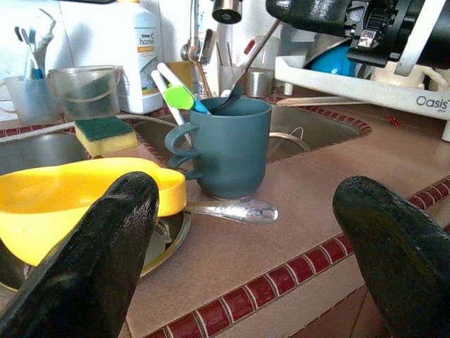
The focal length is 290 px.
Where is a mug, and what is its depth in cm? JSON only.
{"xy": [230, 139], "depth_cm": 25.8}
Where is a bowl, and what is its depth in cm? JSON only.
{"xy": [44, 201], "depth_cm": 22.8}
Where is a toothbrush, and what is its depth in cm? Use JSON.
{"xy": [157, 77], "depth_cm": 25.5}
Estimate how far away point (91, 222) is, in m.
0.066
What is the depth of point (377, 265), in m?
0.076
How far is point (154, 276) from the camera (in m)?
0.206
